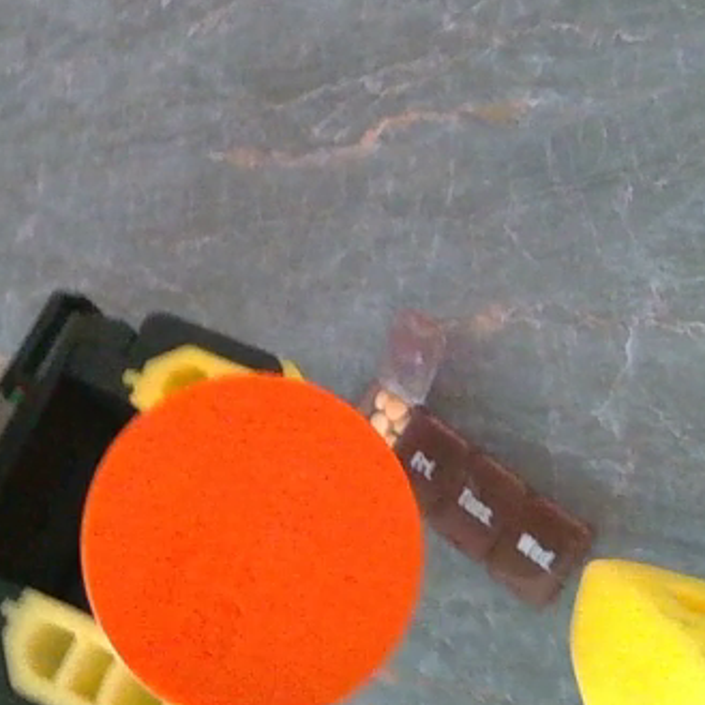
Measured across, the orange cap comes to 0.049 metres.
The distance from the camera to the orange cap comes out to 0.123 metres.
